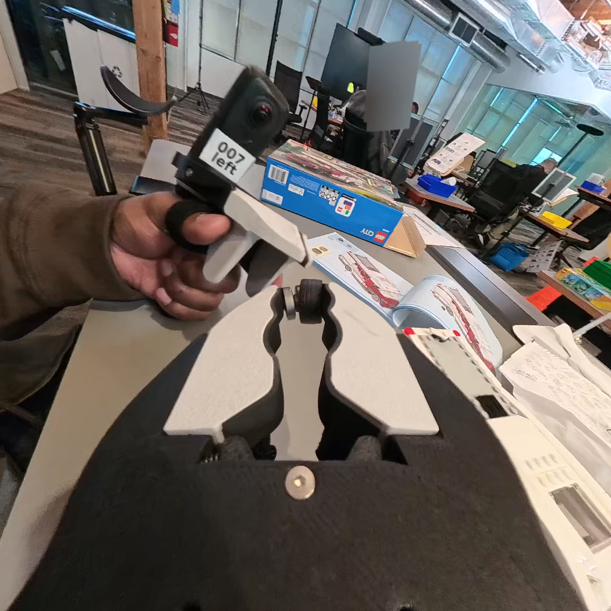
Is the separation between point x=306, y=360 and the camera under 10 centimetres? nope
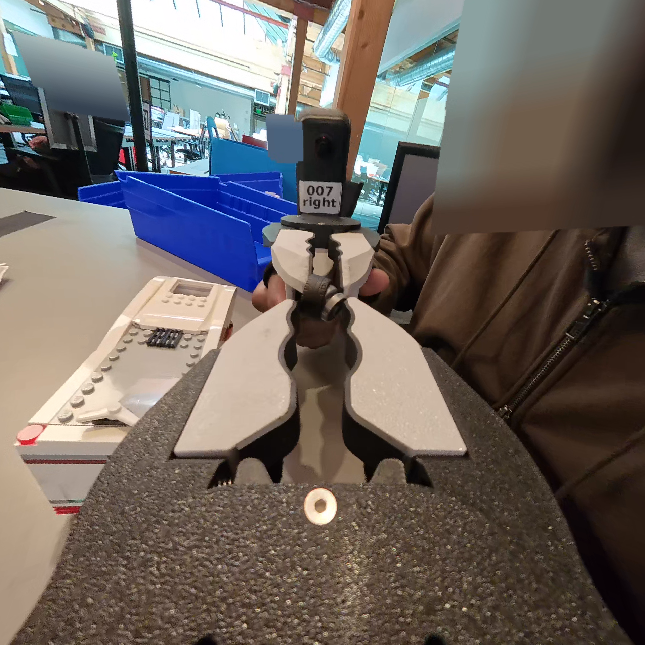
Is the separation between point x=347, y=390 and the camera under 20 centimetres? yep
